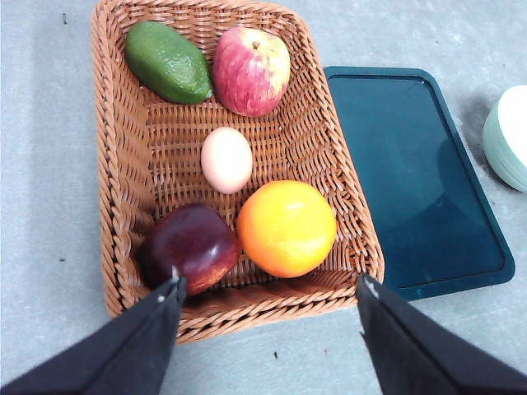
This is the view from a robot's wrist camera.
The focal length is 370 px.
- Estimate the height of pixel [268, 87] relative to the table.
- 6.5 centimeters
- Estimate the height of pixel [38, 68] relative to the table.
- 0.0 centimeters
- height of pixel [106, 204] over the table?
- 6.3 centimeters
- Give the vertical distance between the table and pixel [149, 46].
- 6.3 centimeters
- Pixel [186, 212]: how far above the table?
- 6.7 centimeters
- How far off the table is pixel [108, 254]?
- 6.4 centimeters
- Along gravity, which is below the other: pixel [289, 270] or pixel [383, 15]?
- pixel [383, 15]
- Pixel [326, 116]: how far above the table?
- 6.3 centimeters
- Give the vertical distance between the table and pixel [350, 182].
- 6.6 centimeters
